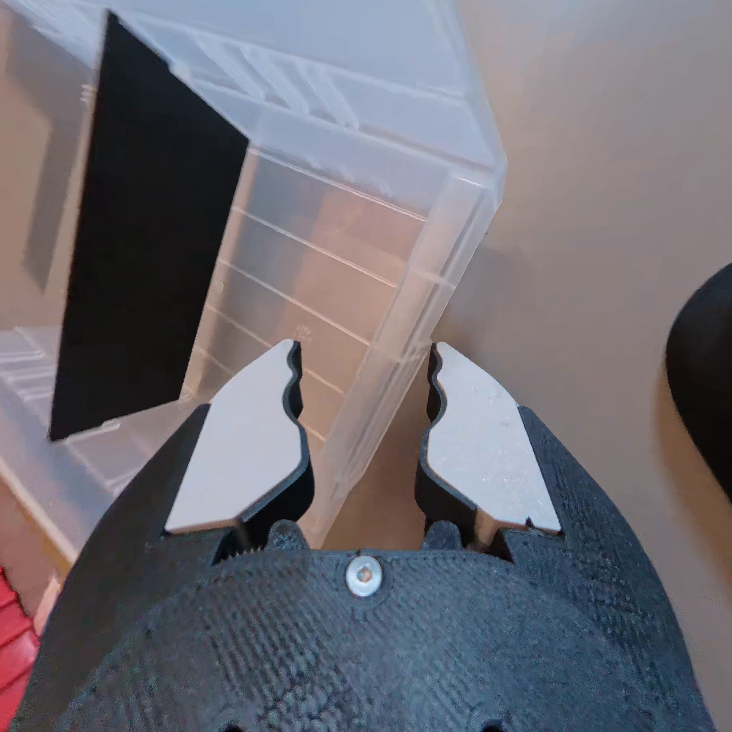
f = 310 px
Between the black divider card at pixel (146, 237) and the table at pixel (594, 158), the nearer to the camera turns out to be the table.
For the surface at (381, 387) versus the surface at (476, 392), closer to the camera is the surface at (476, 392).
The camera is separated from the surface at (627, 124) by 118 mm.
In this image, the depth of the surface at (435, 618) is roughly 45 mm.
From the viewpoint of this photo, the surface at (329, 273) is 177 mm away.
Seen from the camera, the surface at (368, 377) lies at a depth of 127 mm.
Taking depth into account, the black divider card at pixel (146, 237) and the table at pixel (594, 158) are 208 mm apart.
